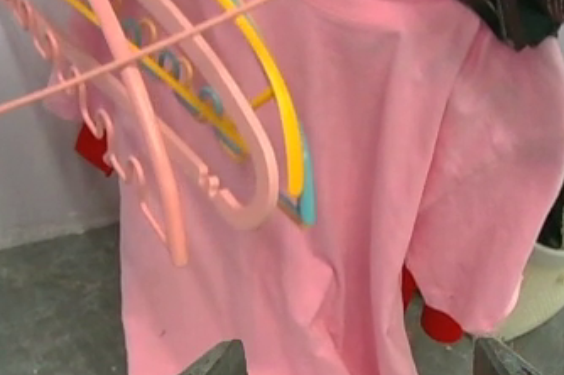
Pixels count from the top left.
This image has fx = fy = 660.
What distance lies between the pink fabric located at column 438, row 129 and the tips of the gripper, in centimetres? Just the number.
40.6
